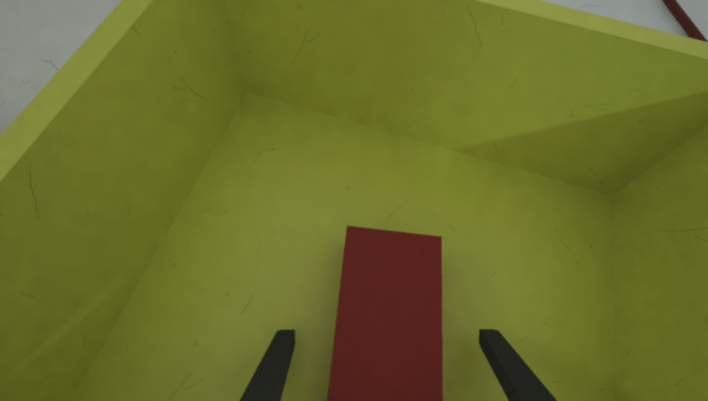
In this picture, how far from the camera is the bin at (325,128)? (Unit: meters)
0.179 m.
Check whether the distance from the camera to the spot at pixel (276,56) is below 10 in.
Yes.
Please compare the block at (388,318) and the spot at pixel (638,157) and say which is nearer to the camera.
The block at (388,318).
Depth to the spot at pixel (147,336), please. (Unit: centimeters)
13.4 cm.
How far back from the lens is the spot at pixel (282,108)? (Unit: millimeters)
182 mm.
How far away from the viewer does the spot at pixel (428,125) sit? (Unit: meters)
0.169 m.
